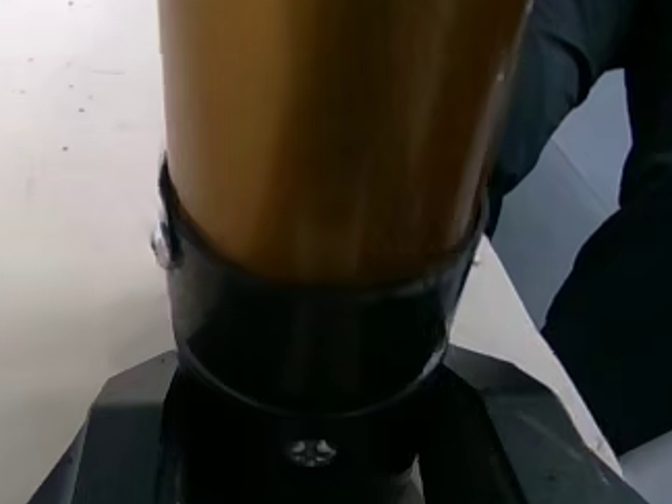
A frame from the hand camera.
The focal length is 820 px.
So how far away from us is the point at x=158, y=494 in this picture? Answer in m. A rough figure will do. Maybe 0.06 metres.
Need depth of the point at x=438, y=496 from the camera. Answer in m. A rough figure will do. 0.08 metres.
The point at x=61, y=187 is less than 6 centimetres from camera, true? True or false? False.
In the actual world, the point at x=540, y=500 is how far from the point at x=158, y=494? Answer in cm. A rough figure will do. Just about 3 centimetres.
